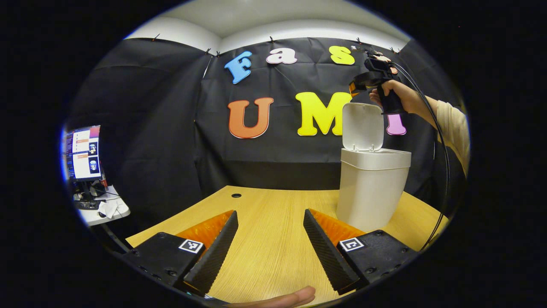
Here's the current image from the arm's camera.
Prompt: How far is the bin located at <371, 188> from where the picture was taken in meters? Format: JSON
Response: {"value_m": 0.265}

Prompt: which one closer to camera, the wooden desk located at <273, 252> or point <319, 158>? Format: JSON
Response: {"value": "wooden desk located at <273, 252>"}

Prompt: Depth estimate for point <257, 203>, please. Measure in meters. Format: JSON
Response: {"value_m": 0.577}

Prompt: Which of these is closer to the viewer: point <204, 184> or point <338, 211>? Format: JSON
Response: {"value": "point <338, 211>"}

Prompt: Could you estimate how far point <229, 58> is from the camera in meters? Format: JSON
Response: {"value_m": 0.783}

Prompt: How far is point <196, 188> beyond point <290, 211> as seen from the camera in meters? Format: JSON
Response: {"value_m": 0.343}

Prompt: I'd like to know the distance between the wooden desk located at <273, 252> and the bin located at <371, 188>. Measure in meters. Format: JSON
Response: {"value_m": 0.305}

